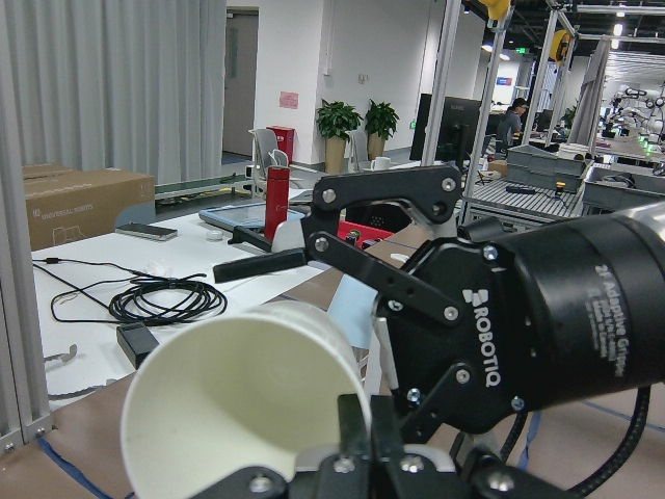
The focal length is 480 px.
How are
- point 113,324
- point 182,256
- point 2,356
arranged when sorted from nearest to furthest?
1. point 2,356
2. point 113,324
3. point 182,256

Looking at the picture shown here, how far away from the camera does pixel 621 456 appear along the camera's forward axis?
0.690ft

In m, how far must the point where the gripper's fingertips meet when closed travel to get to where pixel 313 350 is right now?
0.057

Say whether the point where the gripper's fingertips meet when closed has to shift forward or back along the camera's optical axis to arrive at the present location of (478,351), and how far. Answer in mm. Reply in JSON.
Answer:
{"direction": "forward", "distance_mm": 36}

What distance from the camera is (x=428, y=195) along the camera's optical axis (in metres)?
0.193

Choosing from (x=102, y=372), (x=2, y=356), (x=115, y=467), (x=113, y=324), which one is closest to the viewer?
(x=2, y=356)

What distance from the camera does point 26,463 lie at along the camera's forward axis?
0.472m

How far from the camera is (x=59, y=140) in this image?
3.468m

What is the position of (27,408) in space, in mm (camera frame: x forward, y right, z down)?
(485, -311, 158)

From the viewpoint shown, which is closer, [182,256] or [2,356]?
[2,356]

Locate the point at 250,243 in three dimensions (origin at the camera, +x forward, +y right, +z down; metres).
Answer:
(1.362, -0.238, -0.022)

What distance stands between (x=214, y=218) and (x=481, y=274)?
1373mm

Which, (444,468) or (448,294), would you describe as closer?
(444,468)

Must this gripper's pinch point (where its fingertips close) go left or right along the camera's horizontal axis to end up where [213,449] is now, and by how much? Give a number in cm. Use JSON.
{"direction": "left", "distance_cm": 5.7}

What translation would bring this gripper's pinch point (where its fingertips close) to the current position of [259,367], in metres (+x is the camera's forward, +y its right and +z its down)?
(0.049, -0.045, -0.007)

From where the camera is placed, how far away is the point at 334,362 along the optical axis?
20.7cm

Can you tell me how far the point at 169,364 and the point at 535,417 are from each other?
601 millimetres

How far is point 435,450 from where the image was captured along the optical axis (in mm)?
123

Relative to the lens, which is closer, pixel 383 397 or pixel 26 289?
pixel 383 397

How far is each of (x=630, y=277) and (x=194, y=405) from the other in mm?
169

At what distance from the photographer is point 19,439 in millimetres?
483

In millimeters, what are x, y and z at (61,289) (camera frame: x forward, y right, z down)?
(1008, -572, 80)

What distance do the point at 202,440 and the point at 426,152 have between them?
129.3cm

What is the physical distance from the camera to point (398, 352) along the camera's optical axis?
19.5cm

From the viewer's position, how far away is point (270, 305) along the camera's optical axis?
0.207m

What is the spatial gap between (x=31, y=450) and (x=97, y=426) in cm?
6.5

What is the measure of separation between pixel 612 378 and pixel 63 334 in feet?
2.909
